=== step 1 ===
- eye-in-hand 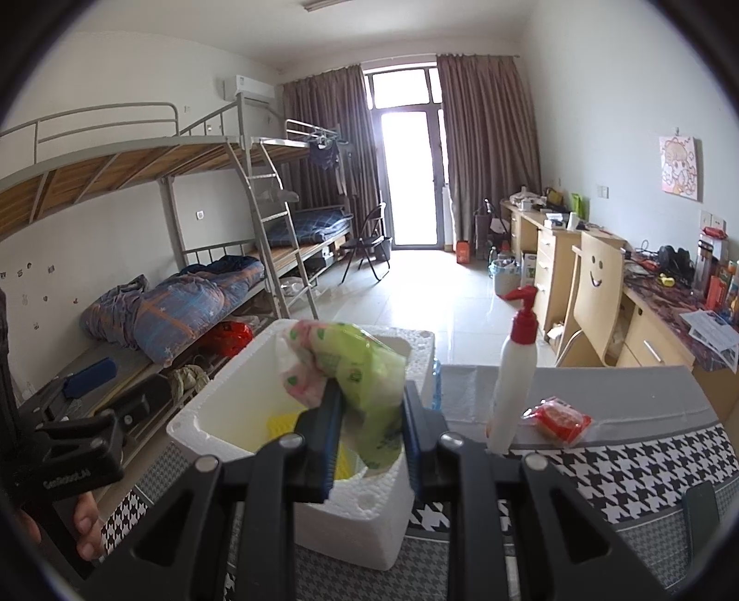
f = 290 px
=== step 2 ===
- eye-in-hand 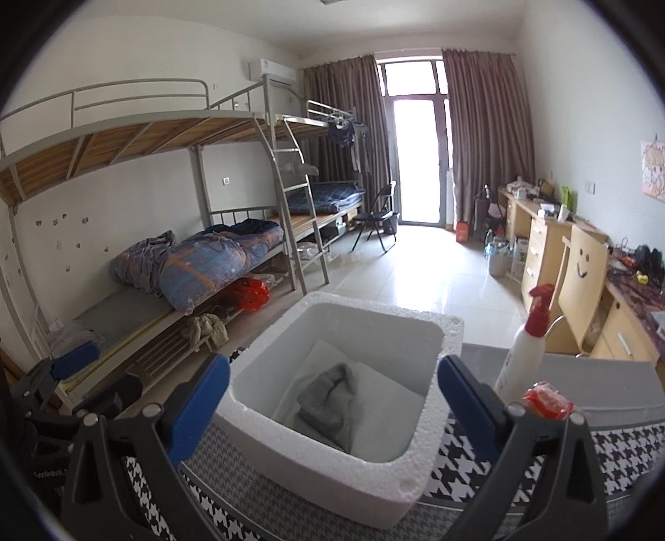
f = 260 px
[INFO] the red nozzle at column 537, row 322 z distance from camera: 0.19 m
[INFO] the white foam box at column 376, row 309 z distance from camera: 0.25 m
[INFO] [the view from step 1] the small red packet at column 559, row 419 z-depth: 0.28 m
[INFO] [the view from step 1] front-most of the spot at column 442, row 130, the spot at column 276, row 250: the spot at column 276, row 250
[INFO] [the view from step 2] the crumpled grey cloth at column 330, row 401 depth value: 0.23 m
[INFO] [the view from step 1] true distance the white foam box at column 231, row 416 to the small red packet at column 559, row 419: 0.37 m
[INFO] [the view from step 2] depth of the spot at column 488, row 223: 2.57 m
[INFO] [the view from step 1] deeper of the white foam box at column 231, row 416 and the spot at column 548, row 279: the spot at column 548, row 279
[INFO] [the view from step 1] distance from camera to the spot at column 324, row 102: 3.00 m
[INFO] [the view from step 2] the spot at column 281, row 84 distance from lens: 2.83 m
